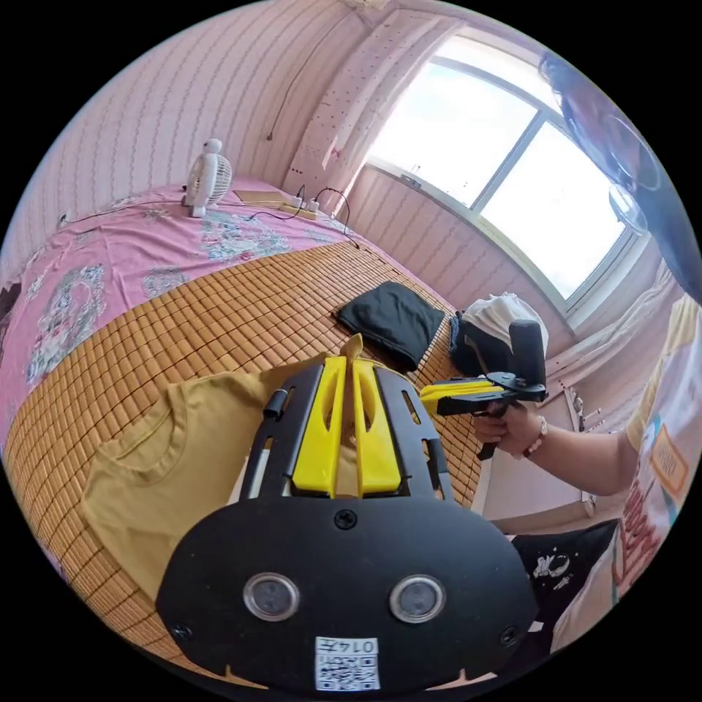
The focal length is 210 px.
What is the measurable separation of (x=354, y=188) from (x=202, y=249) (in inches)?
52.92

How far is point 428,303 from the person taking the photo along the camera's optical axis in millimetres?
671

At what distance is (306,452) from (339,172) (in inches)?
67.08

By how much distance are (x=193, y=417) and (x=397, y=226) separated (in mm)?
1599

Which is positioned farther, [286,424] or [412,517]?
[286,424]

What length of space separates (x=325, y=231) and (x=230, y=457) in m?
0.950

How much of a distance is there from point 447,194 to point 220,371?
169.1cm

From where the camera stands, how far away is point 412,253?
4.510ft

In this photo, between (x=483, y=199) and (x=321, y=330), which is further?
(x=483, y=199)

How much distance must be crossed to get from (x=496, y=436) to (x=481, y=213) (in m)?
1.588

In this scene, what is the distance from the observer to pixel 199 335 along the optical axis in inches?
13.07

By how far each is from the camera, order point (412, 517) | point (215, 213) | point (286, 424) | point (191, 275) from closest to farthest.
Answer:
point (412, 517) < point (286, 424) < point (191, 275) < point (215, 213)

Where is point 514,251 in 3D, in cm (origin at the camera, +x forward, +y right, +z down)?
(109.3, 115.1, -76.5)

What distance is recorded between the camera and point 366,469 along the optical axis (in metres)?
0.065

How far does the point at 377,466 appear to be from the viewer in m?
0.066

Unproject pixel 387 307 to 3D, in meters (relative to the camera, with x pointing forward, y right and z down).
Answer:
(0.576, 0.094, -0.146)

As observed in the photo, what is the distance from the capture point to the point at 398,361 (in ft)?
1.624

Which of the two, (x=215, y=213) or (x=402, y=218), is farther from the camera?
(x=402, y=218)

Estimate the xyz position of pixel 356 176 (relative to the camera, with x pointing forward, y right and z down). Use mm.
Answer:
(1157, 16, -1327)

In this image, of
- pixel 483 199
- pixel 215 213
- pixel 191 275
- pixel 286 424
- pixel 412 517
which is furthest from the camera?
pixel 483 199

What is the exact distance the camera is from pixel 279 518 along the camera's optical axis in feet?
0.146

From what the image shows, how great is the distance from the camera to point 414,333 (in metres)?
0.549

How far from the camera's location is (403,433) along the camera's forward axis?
0.253 ft
